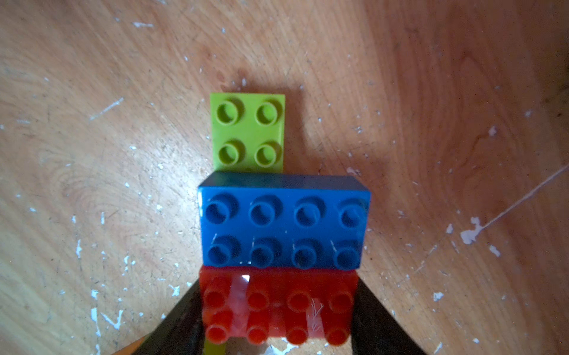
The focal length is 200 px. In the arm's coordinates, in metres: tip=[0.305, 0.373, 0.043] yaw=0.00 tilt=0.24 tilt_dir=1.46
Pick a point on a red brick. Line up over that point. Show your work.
Red brick: at (296, 287)
Where the gripper would land: (280, 287)
Error right in the picture ≈ 0.005 m
Error up in the picture ≈ 0.016 m
Picture right, in the arm's axes = (cos(yaw), sin(yaw)) = (cos(0.00), sin(0.00)) = (1.000, 0.000)
Picture up, in the arm's axes = (-sin(yaw), cos(yaw)) = (0.000, 1.000)
Move = error right × picture right + error up × picture up = 0.005 × (1.000, 0.000) + 0.016 × (0.000, 1.000) = (0.005, 0.016) m
New position = tip + move = (0.305, 0.373) + (0.005, 0.016) = (0.310, 0.389) m
Length of the move = √(0.005² + 0.016²) = 0.017 m
Lined up before moving (within 0.02 m)? 0.017 < 0.02, so yes
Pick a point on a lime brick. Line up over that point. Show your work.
Lime brick: at (247, 132)
Where the gripper would land: (280, 287)
Error right in the picture ≈ -0.014 m
Error up in the picture ≈ 0.067 m
Picture right, in the arm's axes = (cos(yaw), sin(yaw)) = (cos(0.00), sin(0.00)) = (1.000, 0.000)
Picture up, in the arm's axes = (-sin(yaw), cos(yaw)) = (0.000, 1.000)
Move = error right × picture right + error up × picture up = -0.014 × (1.000, 0.000) + 0.067 × (0.000, 1.000) = (-0.014, 0.067) m
New position = tip + move = (0.305, 0.373) + (-0.014, 0.067) = (0.291, 0.440) m
Length of the move = √((-0.014)² + 0.067²) = 0.068 m
Lined up before moving (within 0.02 m)? 0.068 ≥ 0.02, so no
